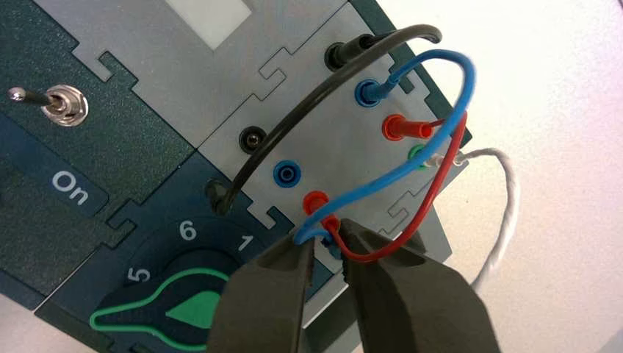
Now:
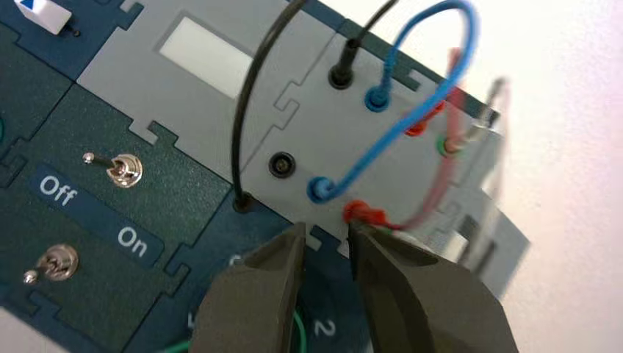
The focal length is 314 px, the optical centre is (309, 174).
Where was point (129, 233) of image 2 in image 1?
[67, 178]
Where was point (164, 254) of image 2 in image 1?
[108, 207]
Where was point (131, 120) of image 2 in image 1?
[77, 42]
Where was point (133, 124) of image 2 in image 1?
[78, 48]
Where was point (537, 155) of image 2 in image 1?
[483, 158]
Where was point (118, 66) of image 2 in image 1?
out of view
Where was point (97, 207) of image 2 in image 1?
[25, 140]
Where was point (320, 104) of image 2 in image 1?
[309, 82]
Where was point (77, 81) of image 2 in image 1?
out of view
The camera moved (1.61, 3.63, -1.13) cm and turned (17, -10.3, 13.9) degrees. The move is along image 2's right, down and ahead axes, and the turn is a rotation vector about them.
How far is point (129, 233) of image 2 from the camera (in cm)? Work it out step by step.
Same point in image 1: (67, 178)
Lens distortion: small
With the camera's turn undone = (67, 178) rotated by (-17, 10.3, -13.9) degrees = (152, 318)
Shift in y = 318 − 233 = 85 px
Pixels from centre = 318 − 174 = 144 px
Depth = (focal length × move down − pixels from centre × move ahead) / shift = (314 × 3.63 − 144 × (-1.13)) / 85 = (1139.82 − (-162.72)) / 85 = 1302.54 / 85 = 15.3 cm
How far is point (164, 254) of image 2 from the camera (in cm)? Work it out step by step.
Same point in image 1: (108, 207)
Lens distortion: small
With the camera's turn undone = (108, 207) rotated by (-17, 10.3, -13.9) degrees = (190, 341)
Shift in y = 341 − 254 = 87 px
Pixels from centre = 341 − 174 = 167 px
Depth = (focal length × move down − pixels from centre × move ahead) / shift = (314 × 3.63 − 167 × (-1.13)) / 87 = (1139.82 − (-188.71)) / 87 = 1328.53 / 87 = 15.3 cm
